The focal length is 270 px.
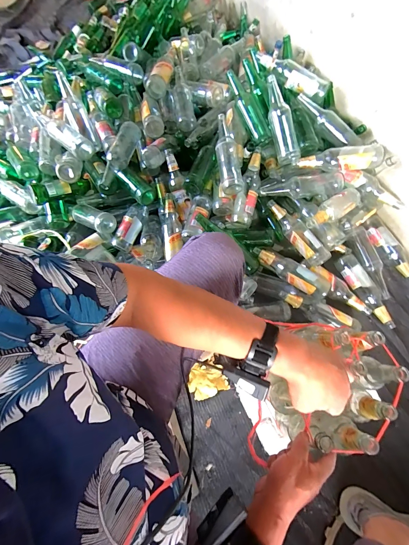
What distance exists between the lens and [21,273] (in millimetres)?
234

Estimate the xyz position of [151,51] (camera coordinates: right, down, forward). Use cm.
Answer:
(-23.3, -96.3, 115.8)

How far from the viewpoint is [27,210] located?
89.8 cm

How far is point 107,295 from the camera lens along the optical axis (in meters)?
0.317

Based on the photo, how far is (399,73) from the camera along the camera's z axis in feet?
2.472

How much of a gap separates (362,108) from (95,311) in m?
1.070

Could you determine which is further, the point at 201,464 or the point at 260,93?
the point at 260,93

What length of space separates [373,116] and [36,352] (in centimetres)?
110.3

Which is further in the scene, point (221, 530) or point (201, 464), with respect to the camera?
point (201, 464)

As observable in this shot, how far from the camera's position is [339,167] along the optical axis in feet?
2.776

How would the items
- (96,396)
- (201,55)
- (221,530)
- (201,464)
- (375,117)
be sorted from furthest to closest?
(201,55)
(375,117)
(201,464)
(221,530)
(96,396)

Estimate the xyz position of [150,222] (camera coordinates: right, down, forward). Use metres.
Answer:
(-0.192, -0.177, 0.943)

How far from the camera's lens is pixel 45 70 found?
1.186m

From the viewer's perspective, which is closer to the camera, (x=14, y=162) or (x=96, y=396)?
(x=96, y=396)

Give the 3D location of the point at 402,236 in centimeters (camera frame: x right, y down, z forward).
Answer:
(68.1, -12.4, 91.5)

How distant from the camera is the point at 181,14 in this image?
3.899 feet

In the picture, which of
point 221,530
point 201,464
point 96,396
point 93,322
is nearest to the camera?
point 96,396

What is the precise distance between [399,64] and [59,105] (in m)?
1.104

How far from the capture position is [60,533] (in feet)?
0.641

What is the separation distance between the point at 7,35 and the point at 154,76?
111.5cm

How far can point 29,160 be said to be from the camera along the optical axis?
954 millimetres

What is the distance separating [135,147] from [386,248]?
93.8cm

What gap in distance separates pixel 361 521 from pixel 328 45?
1.446 meters
